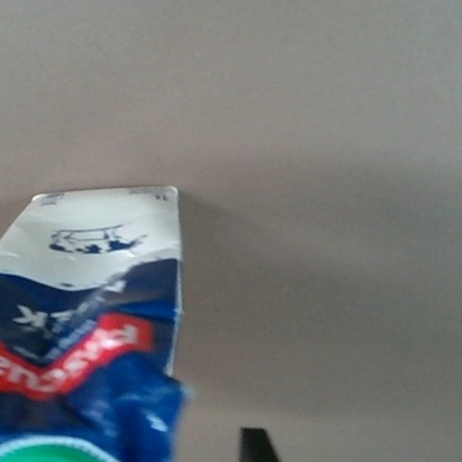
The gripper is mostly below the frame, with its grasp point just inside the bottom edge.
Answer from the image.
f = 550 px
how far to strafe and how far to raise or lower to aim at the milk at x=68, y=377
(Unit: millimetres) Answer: 8mm to the left and 37mm up.
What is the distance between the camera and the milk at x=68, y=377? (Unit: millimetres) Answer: 121mm.
